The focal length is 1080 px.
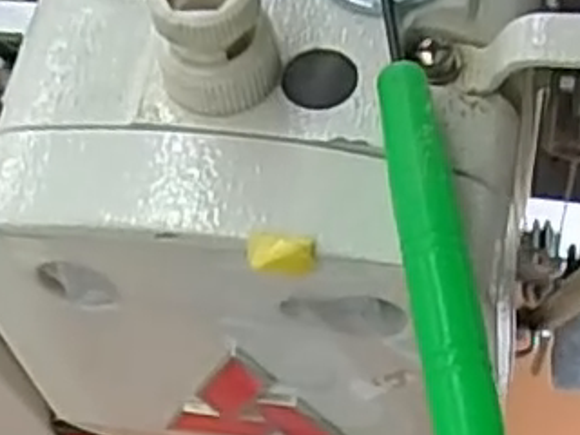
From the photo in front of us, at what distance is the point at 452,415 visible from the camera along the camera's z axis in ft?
0.46

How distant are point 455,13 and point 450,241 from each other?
49 mm

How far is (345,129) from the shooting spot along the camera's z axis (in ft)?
0.56

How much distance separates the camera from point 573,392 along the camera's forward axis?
0.41m

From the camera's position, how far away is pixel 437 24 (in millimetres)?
184

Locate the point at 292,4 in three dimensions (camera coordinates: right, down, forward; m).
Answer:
(0.001, -0.036, 0.186)

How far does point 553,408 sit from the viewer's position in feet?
1.35

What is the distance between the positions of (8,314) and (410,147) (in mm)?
83

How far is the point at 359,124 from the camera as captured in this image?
172 mm

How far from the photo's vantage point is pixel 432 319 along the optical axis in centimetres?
14.8

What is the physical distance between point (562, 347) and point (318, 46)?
279 millimetres

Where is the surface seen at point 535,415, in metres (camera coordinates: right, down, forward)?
(0.095, 0.076, 0.410)

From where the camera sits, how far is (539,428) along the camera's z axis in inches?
16.04

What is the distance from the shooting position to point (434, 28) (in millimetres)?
184

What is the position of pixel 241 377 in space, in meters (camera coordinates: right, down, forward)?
(-0.009, 0.030, 0.204)
